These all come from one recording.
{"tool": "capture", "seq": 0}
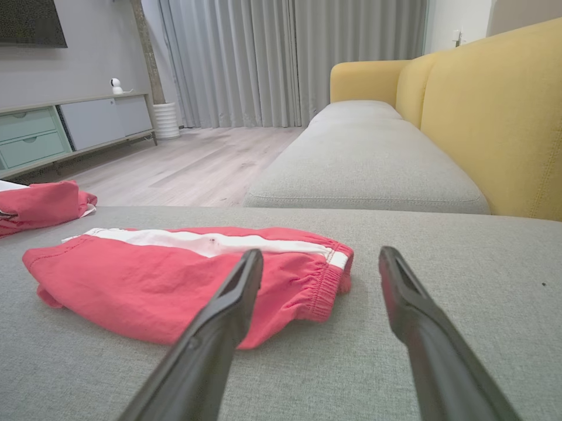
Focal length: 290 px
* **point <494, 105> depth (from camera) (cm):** 63.7
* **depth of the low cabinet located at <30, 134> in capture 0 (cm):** 197.8
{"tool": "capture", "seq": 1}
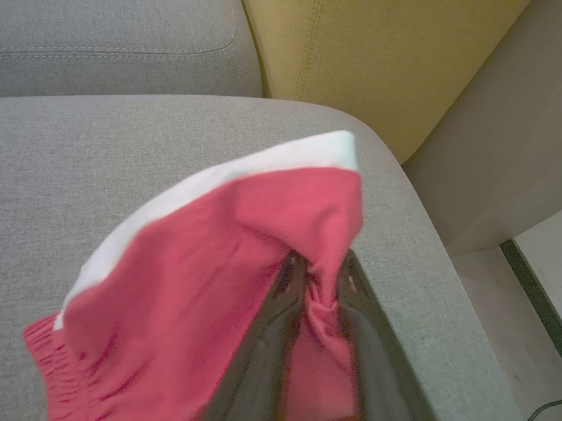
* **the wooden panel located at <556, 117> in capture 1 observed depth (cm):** 33.5
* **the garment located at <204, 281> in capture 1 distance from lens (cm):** 11.4
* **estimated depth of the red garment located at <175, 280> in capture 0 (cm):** 25.1
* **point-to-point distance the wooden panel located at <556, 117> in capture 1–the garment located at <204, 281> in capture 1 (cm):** 47.1
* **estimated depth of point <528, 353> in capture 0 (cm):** 18.0
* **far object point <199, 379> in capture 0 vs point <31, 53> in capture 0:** point <31, 53> in capture 0
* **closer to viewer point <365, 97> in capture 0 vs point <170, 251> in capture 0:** point <170, 251> in capture 0
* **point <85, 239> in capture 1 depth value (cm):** 18.4
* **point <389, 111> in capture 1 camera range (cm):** 42.6
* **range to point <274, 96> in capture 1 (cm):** 45.4
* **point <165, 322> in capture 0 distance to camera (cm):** 22.1
